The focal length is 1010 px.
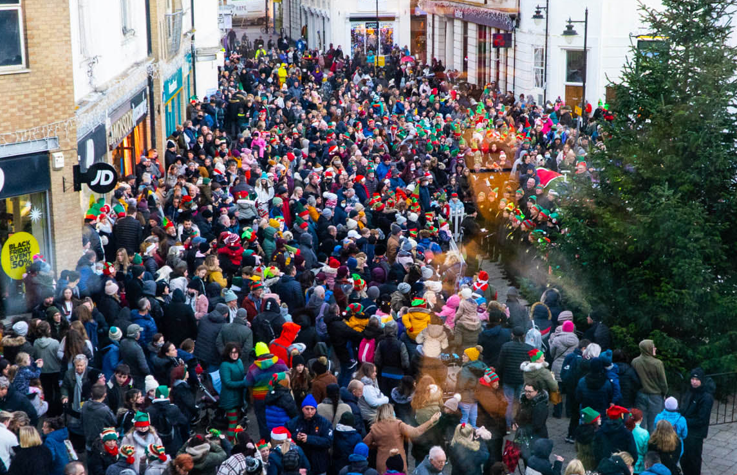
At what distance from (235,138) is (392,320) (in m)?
18.0

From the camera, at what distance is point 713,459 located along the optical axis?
1230 centimetres

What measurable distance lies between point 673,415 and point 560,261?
5.02 m

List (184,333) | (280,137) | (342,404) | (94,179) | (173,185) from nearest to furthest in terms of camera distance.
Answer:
(342,404) → (184,333) → (94,179) → (173,185) → (280,137)

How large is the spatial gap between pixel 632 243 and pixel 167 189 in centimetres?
967

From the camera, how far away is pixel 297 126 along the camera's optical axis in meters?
26.7

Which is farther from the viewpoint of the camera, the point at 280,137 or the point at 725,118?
the point at 280,137

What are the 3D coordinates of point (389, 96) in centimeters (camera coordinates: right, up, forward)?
(70, 463, 3300)

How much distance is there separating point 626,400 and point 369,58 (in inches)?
1532

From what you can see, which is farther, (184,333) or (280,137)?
(280,137)

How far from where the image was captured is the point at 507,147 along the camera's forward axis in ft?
84.7

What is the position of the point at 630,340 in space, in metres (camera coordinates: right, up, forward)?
(3.61, -1.43, 13.78)

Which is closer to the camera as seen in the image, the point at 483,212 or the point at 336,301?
the point at 336,301

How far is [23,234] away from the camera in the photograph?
50.3 feet

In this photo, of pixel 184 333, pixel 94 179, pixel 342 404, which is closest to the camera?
pixel 342 404

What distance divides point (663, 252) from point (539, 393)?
3673 millimetres

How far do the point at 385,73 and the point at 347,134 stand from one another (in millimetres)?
15833

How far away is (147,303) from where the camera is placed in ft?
41.0

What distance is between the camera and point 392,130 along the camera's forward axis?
26.2m

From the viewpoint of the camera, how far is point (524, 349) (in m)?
12.1

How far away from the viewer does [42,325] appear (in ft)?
39.1

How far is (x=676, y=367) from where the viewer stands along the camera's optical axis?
13585mm

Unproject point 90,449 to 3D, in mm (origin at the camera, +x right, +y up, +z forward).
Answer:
(-2661, -2035, 9999)
